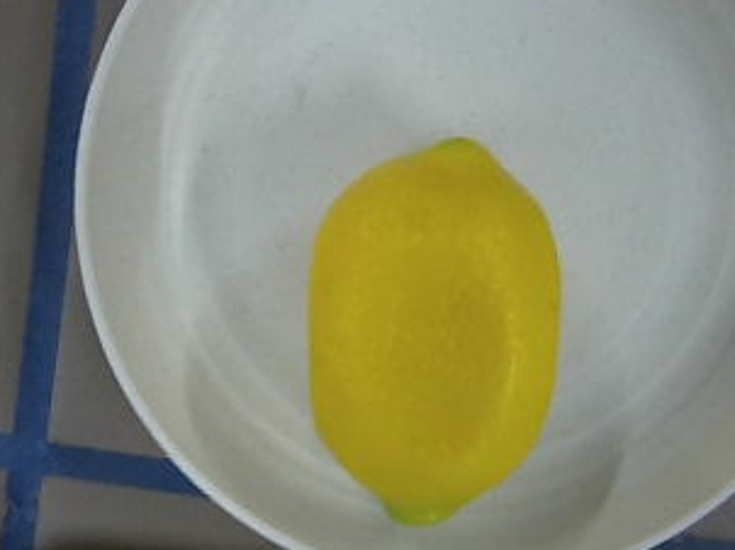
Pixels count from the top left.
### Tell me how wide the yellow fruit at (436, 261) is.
Roughly 2.2 inches.

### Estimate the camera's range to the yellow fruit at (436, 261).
Roughly 9.8 inches.

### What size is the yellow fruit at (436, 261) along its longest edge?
Roughly 3.5 inches.

